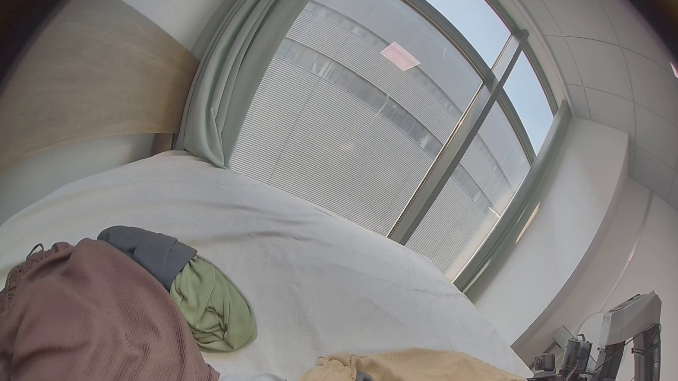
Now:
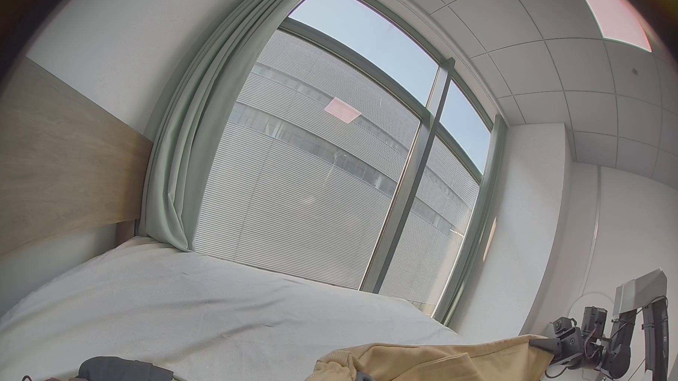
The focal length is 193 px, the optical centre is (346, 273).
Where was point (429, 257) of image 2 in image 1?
[463, 223]
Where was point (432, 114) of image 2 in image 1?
[497, 78]
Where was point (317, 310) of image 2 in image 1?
[344, 240]
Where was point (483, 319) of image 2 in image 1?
[500, 301]
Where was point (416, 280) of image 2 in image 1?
[444, 242]
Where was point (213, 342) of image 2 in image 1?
[241, 238]
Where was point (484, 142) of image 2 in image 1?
[547, 123]
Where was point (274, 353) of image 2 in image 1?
[299, 261]
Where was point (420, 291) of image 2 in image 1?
[446, 255]
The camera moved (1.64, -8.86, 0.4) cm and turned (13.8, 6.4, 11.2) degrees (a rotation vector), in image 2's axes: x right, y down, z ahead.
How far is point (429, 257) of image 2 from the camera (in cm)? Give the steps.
Same point in image 1: (463, 223)
Lens distortion: too large to triangulate
Depth ≈ 178.1 cm
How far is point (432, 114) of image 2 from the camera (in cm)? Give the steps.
Same point in image 1: (497, 78)
Lens distortion: too large to triangulate
Depth ≈ 130.0 cm
